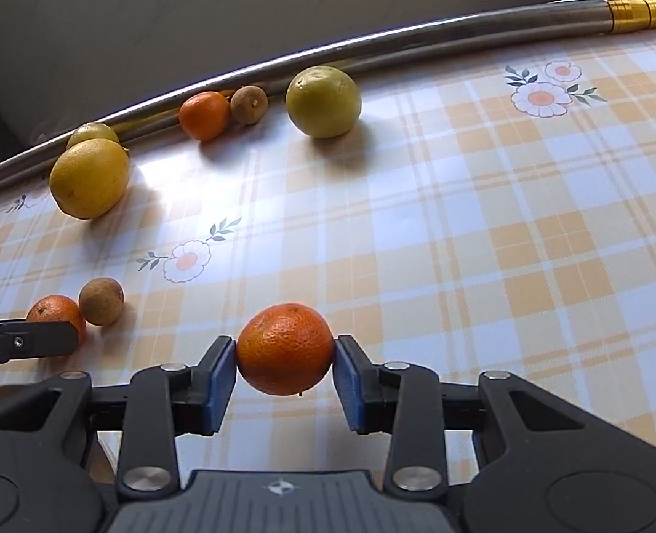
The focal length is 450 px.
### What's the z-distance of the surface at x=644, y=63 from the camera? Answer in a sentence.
The surface at x=644, y=63 lies at roughly 24.8 centimeters from the camera.

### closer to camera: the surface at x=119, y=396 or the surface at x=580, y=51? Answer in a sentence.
For the surface at x=119, y=396 versus the surface at x=580, y=51, closer to the camera is the surface at x=119, y=396.

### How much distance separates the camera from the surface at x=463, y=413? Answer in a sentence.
The camera sees the surface at x=463, y=413 at a depth of 9.2 centimeters.

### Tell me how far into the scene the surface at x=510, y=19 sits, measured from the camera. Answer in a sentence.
The surface at x=510, y=19 sits 28.6 centimeters from the camera.

